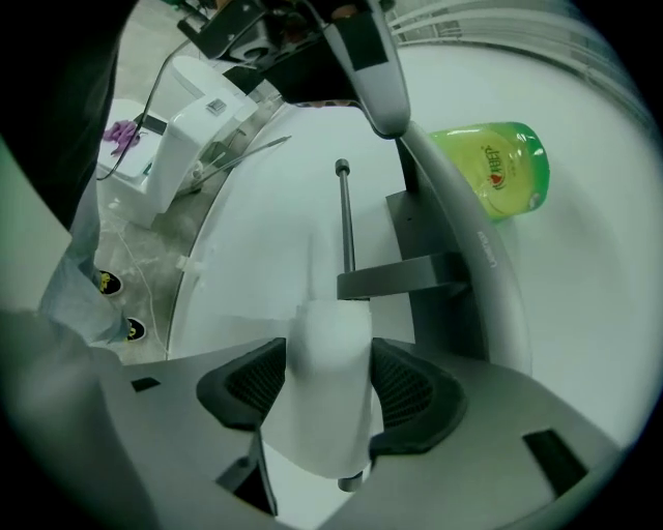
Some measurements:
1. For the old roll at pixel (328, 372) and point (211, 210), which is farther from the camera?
That would be point (211, 210).
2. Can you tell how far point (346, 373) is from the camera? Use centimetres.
7.4 centimetres from the camera.
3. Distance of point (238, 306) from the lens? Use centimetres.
It's about 29.1 centimetres away.
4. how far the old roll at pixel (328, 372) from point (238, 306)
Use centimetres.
Roughly 28.9 centimetres in a straight line.
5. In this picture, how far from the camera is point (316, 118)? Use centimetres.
The depth is 56.3 centimetres.
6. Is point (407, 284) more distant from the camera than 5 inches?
nope
